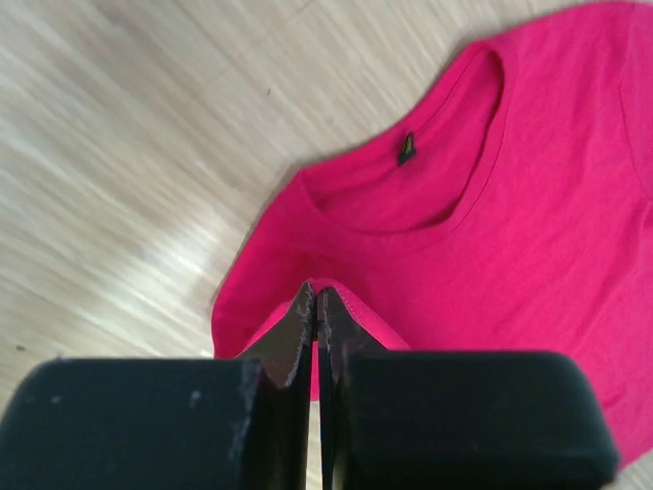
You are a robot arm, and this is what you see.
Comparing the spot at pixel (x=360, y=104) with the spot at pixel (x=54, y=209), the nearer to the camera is the spot at pixel (x=54, y=209).
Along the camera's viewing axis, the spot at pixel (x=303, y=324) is 10.7 cm out.
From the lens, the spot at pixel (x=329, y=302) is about 12.9 cm away.
